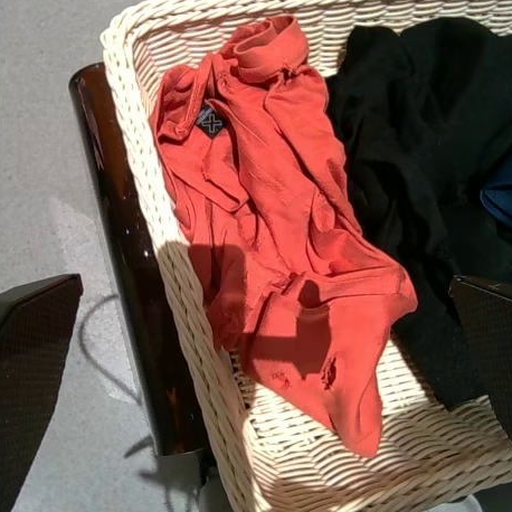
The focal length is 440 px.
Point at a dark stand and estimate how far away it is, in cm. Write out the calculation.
Position in the image: (125, 255)
Opposite edges: (86, 68), (184, 452)
Size in the image = sqrt((184 - 86)^2 + (452 - 68)^2) = 396 px
Real size: about 27.6 cm
Distance from the camera = focal length * real size / size in the image = 440 * 27.6 / 396 = 30.7 cm
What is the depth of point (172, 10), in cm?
27.3
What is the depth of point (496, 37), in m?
0.28
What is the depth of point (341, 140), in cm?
28.4
